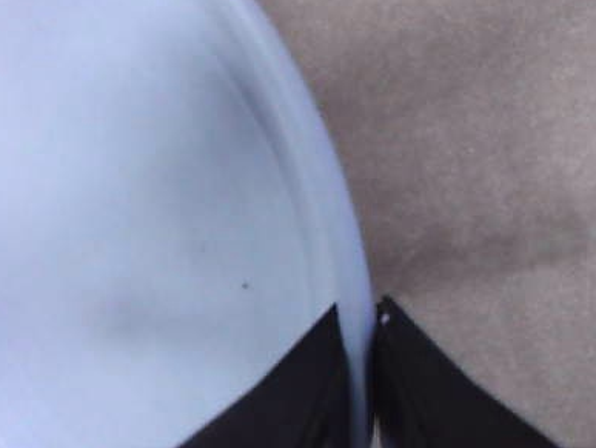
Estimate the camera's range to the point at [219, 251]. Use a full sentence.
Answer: From the look of it, the point at [219, 251] is 6.1 in from the camera.
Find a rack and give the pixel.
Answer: I don't see any rack in this image.
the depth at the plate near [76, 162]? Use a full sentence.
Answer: The plate near [76, 162] lies at roughly 6.8 in from the camera.
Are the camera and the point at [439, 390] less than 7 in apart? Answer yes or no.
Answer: yes
